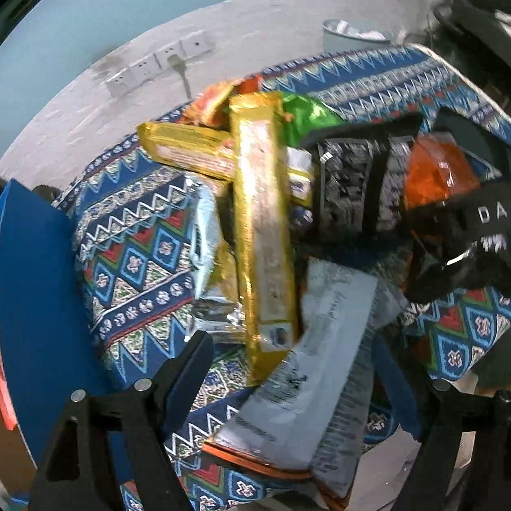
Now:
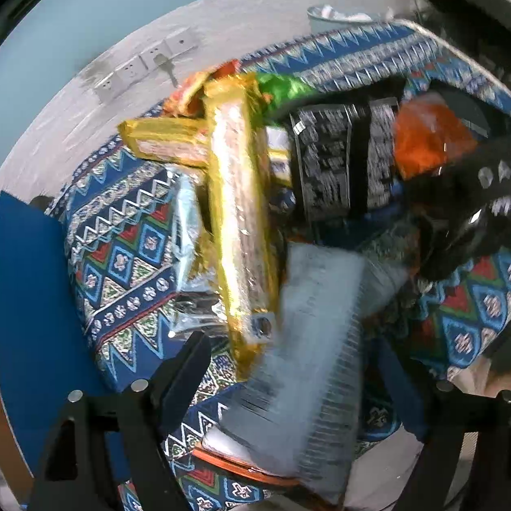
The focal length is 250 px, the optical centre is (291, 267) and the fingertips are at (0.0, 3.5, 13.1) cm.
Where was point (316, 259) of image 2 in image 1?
[337, 276]
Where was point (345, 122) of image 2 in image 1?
[367, 154]
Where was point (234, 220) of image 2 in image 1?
[258, 236]
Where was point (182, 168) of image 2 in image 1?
[202, 178]
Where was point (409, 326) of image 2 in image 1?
[407, 341]
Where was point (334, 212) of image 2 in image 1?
[346, 234]
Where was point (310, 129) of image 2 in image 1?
[336, 159]
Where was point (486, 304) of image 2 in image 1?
[477, 324]
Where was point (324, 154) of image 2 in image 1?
[344, 182]
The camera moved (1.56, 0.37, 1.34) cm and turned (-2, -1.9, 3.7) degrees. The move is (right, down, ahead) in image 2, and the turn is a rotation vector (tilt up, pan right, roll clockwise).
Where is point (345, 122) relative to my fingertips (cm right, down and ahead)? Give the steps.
Match in image 1: (367, 154)
Lens distortion: noticeable, but triangulation still works here
Without the rotation = (367, 154) rotated by (2, 1.9, -3.7) degrees = (370, 137)
Shift in x = 370 - 345 = 25 px
Pixels from centre = 370 - 291 = 79 px
Depth = (focal length · move right - pixels from centre · move ahead) / shift = (250 · 1.56 - 79 · 1.34) / 25 = (390 - 105.86) / 25 = 284.14 / 25 = 11.4 cm
Right of the camera ≈ 2.9 cm
Down from the camera ≈ -7.7 cm
From the fingertips = (right, down, depth) - fingertips = (2.9, -7.7, 11.4) - (0.0, 3.5, 13.1) = (2.9, -11.2, -1.7) cm
Between the fingers? no
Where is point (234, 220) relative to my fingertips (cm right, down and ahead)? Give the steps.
Match in image 1: (258, 236)
Lens distortion: small
Without the rotation = (258, 236) rotated by (2, 1.9, -3.7) degrees = (264, 229)
Shift in x = 264 - 234 = 30 px
Pixels from centre = 264 - 291 = -27 px
Depth = (focal length · move right - pixels from centre · move ahead) / shift = (250 · 1.56 - (-27) · 1.34) / 30 = (390 - (-36.18)) / 30 = 426.18 / 30 = 14.2 cm
Right of the camera = (x - centre x) · depth / focal length = (234 - 291) · 14.2 / 250 = -3.2 cm
Down from the camera = (y - centre y) · depth / focal length = (220 - 267) · 14.2 / 250 = -2.7 cm
From the fingertips = (right, down, depth) - fingertips = (-3.2, -2.7, 14.2) - (0.0, 3.5, 13.1) = (-3.2, -6.2, 1.1) cm
Between the fingers? no
